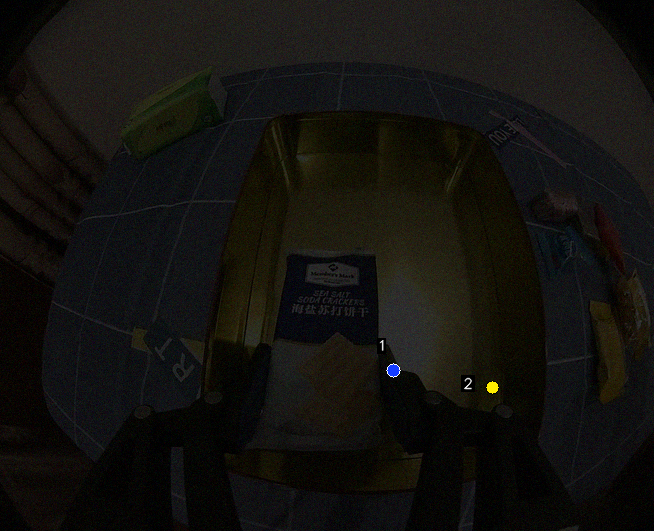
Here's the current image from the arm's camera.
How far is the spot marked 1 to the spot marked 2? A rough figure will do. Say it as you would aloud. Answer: Ten centimetres
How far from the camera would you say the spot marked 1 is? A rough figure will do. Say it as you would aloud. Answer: Ten centimetres
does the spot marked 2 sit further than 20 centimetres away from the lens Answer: No
